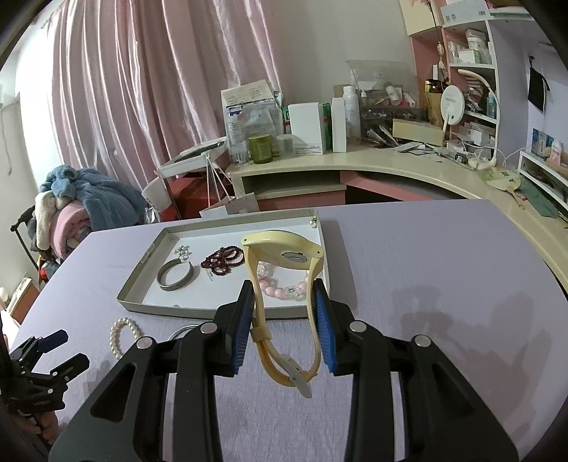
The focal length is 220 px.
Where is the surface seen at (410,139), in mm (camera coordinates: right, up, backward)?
(503, 362, -708)

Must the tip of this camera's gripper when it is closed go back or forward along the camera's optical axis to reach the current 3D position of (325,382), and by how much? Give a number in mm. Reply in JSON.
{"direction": "forward", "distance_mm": 32}

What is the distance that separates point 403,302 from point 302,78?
1.017 metres

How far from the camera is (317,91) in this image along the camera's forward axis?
0.883 m

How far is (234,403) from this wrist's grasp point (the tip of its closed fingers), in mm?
134

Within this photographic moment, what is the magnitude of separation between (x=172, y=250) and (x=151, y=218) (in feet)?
2.070

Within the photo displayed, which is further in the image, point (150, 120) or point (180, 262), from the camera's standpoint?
point (150, 120)

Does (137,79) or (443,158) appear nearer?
(443,158)

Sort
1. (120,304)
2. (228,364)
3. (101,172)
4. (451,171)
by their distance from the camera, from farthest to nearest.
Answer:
(101,172), (451,171), (120,304), (228,364)

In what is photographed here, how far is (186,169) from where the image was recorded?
666 millimetres

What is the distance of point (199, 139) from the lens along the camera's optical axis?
0.978 meters

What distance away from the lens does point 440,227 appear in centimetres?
30.1

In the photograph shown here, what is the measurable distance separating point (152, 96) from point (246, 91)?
0.532 metres

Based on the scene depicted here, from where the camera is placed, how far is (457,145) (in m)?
0.584

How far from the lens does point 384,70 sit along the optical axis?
747mm

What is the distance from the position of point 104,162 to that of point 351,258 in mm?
1511

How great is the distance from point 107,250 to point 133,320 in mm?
300

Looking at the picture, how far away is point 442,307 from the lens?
19.2 cm

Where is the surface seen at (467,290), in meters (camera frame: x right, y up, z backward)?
(0.232, -0.075, -0.197)

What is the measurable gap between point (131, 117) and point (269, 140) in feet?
2.712

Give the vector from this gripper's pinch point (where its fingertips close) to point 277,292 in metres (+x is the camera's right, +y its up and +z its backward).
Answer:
(-0.008, -0.034, -0.117)

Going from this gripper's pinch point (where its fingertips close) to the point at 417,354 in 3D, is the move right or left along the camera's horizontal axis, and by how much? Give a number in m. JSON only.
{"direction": "right", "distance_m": 0.044}

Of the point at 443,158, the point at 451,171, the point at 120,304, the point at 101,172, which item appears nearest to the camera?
the point at 120,304

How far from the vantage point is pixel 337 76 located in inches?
32.66

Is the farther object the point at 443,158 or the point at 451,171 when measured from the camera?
the point at 443,158

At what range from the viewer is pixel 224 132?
0.975 metres

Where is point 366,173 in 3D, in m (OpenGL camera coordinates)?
(0.270, 0.186, -0.662)
